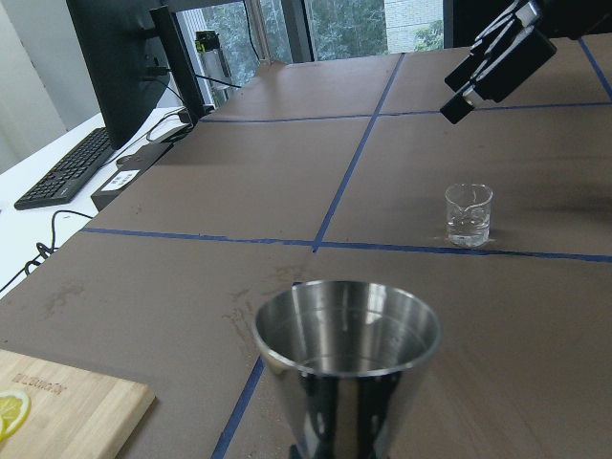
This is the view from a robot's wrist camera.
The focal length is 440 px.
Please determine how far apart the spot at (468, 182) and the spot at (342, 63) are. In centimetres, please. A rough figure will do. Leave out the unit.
69
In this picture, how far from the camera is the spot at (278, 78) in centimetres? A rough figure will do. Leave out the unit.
117
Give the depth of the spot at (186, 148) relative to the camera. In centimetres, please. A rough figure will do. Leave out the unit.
90
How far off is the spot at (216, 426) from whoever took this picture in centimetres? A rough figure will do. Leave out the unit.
38
